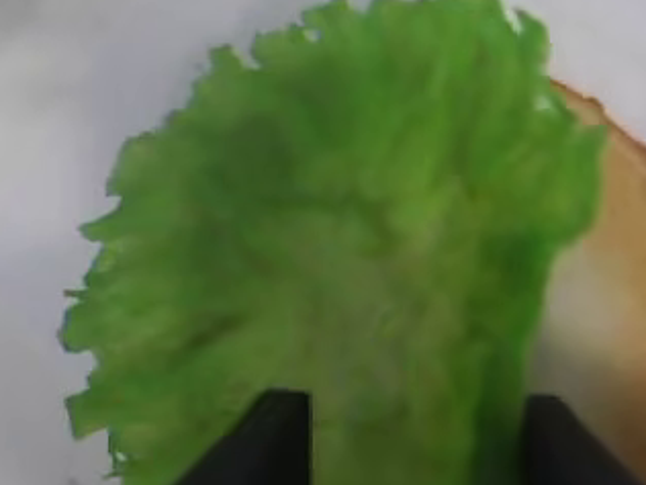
<question>I'm checking: the point at (50, 66) further than 45 centimetres from the camera?
1) Yes
2) No</question>
<answer>2) No</answer>
<question>How much farther off is the point at (45, 89) than the point at (133, 441)?
1) 22.9 centimetres
2) 11.5 centimetres
3) 45.5 centimetres
4) 5.8 centimetres</question>
<answer>4) 5.8 centimetres</answer>
<question>How far is the point at (638, 441) from me, looking through this camera?
1) 39.3 centimetres
2) 14.7 centimetres
3) 24.0 centimetres</question>
<answer>2) 14.7 centimetres</answer>
<question>Tell me if the point at (133, 348) is beyond 20 centimetres from the camera.
1) Yes
2) No</question>
<answer>2) No</answer>
<question>From the camera, how far is the point at (93, 199)?
1) 54.9 centimetres
2) 21.2 centimetres
3) 34.1 centimetres</question>
<answer>2) 21.2 centimetres</answer>
